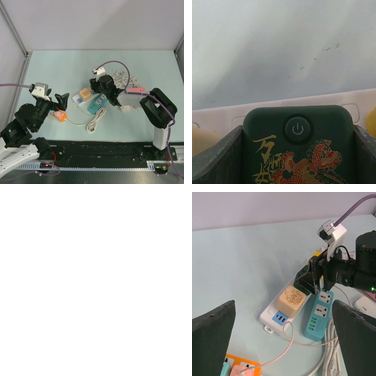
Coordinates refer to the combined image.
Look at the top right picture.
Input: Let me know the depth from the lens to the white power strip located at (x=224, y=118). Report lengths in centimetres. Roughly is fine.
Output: 20 cm.
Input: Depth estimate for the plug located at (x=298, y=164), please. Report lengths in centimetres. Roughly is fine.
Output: 12 cm.
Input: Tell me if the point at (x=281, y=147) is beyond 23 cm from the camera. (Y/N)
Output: N.
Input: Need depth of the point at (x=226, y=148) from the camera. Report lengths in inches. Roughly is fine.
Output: 4 in.
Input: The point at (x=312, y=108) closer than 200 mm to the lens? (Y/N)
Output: Y.
